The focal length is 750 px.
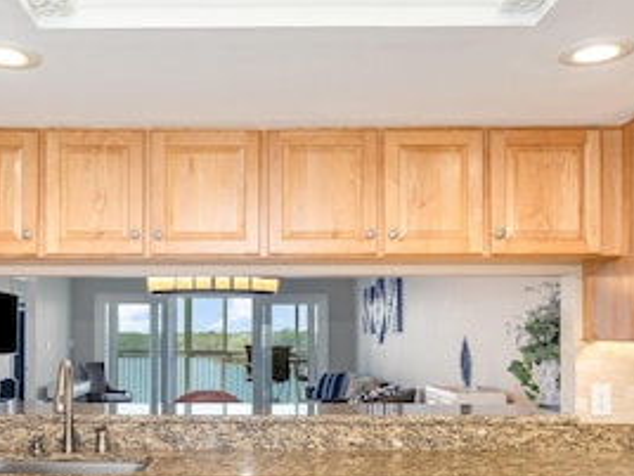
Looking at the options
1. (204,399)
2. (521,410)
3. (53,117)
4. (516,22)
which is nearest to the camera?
(516,22)

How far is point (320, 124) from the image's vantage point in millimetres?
2715

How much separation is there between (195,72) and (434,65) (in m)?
0.67

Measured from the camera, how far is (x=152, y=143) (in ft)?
8.81

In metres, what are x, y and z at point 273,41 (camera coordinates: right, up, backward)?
(-0.12, 0.49, -2.00)

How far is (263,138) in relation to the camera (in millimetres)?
2729

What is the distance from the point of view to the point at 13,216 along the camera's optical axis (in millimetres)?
2600

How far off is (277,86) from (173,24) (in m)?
0.52

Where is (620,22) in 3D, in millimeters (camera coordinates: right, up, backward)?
(721, 506, -1987)

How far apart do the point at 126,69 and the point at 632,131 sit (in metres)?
1.73

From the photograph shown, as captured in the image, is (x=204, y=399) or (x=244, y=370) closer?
(x=204, y=399)

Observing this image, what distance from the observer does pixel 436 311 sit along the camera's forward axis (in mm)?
6540

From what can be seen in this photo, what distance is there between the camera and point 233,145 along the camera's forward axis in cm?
271

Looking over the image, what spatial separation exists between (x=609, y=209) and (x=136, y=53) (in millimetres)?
1724

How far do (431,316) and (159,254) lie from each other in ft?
14.1

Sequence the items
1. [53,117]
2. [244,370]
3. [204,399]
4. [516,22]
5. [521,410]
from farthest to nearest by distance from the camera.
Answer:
1. [244,370]
2. [204,399]
3. [521,410]
4. [53,117]
5. [516,22]

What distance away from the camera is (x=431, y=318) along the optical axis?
6.63 meters

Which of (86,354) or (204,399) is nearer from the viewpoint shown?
(204,399)

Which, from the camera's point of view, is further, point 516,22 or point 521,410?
point 521,410

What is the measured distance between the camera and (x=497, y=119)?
274 centimetres

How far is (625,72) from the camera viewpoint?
2328mm

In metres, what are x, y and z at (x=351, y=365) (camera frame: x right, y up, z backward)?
(0.37, -1.47, -8.57)

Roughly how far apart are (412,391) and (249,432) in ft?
10.8
